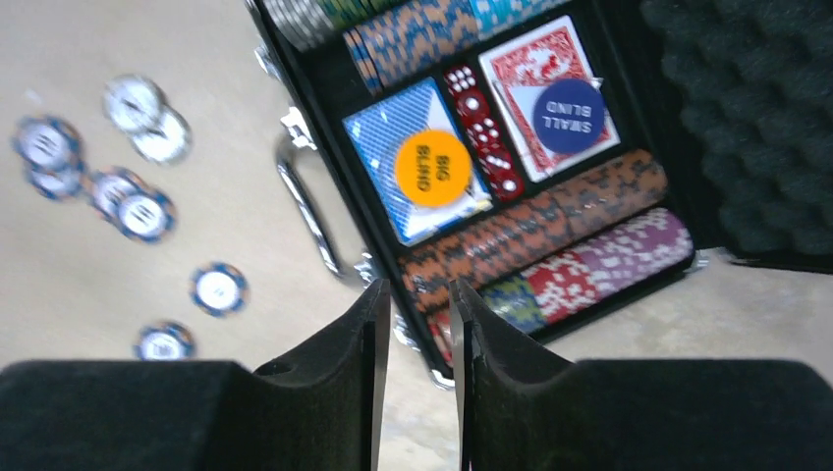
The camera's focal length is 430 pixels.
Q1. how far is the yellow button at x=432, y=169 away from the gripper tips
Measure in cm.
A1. 14

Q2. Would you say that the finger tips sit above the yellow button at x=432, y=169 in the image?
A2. no

